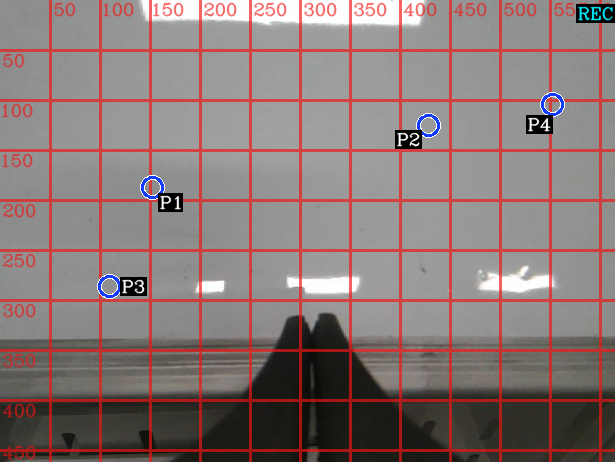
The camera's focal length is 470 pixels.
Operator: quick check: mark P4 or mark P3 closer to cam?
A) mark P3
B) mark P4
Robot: A
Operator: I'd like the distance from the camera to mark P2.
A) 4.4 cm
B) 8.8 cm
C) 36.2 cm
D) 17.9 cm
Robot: D
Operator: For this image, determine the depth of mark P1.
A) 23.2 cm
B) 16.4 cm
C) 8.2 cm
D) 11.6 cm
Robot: B
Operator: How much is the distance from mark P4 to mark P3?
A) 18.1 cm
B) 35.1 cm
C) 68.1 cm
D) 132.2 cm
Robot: A
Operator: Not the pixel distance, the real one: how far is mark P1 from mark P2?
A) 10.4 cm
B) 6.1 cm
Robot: A
